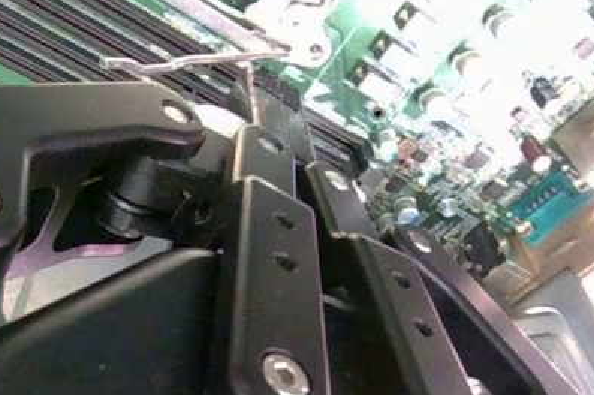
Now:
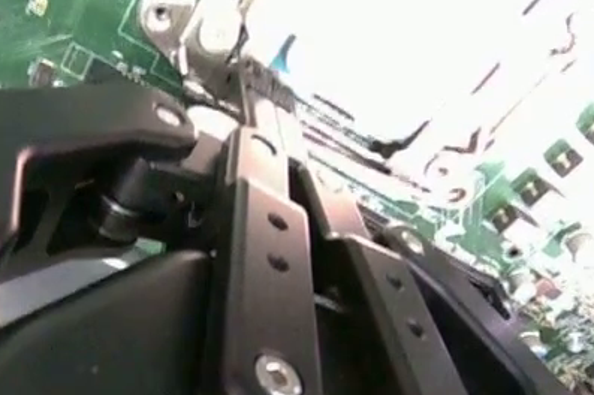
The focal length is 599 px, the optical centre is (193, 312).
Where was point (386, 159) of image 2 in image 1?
[243, 13]
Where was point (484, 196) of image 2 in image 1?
[341, 54]
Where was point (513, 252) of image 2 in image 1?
[378, 112]
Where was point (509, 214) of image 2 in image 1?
[364, 71]
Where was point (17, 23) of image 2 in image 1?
out of view
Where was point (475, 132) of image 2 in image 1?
out of view
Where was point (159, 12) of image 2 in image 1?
out of view
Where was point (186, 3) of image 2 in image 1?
out of view
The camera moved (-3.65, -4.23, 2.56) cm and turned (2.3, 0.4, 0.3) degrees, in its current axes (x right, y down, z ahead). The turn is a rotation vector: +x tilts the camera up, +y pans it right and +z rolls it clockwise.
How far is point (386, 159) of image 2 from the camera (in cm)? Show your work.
Same point in image 1: (243, 13)
Lens distortion: small
With the camera's turn undone = (243, 13) rotated by (-2.3, -0.4, -0.3) degrees = (236, 42)
Parallax in x = 236 - 386 = -150 px
Pixels from centre = 236 - 193 = 43 px
Depth = (focal length * move right - pixels from centre * move ahead) / parallax = (599 * (-3.65) - 43 * 2.56) / (-150) = (-2186.35 - 110.08) / (-150) = -2296.43 / (-150) = 15.3 cm
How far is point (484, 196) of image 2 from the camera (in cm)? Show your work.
Same point in image 1: (341, 54)
Lens distortion: small
With the camera's turn undone = (341, 54) rotated by (-2.3, -0.4, -0.3) degrees = (333, 82)
Parallax in x = 333 - 484 = -151 px
Pixels from centre = 333 - 193 = 140 px
Depth = (focal length * move right - pixels from centre * move ahead) / parallax = (599 * (-3.65) - 140 * 2.56) / (-151) = (-2186.35 - 358.4) / (-151) = -2544.75 / (-151) = 16.9 cm
